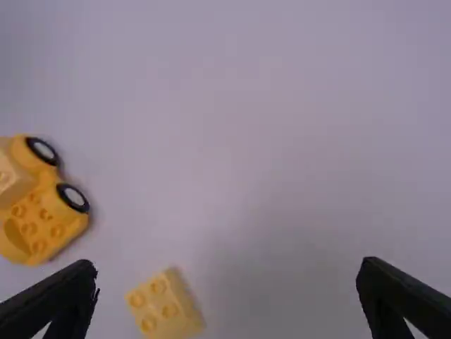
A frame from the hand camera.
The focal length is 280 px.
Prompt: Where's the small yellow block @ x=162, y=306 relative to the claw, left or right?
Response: Left

